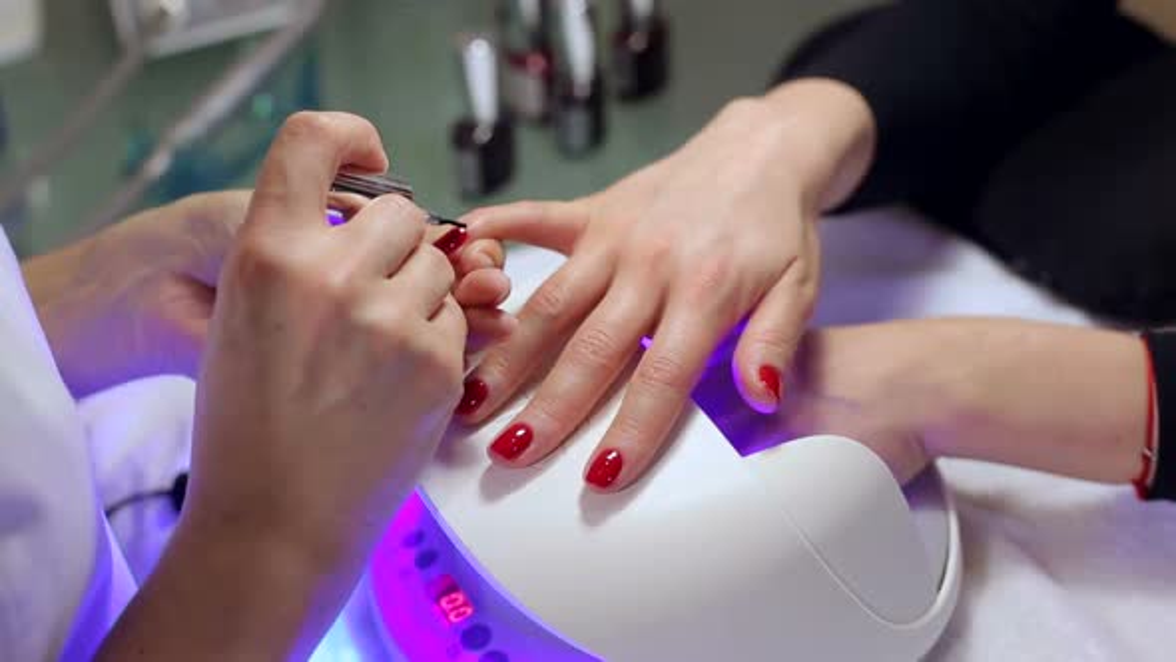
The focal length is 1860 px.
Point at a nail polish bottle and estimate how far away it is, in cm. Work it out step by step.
Position in the image: (483, 124)
Endpoints: (479, 34), (485, 194)
Size in the image = sqrt((485 - 479)**2 + (194 - 34)**2) = 160 px
Physical size ~ 7.2 cm
Distance = focal length * physical size / size in the image = 1860 * 7.2 / 160 = 83.7 cm
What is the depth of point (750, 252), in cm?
55.4
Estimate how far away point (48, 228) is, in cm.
81.5
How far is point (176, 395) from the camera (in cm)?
57.5
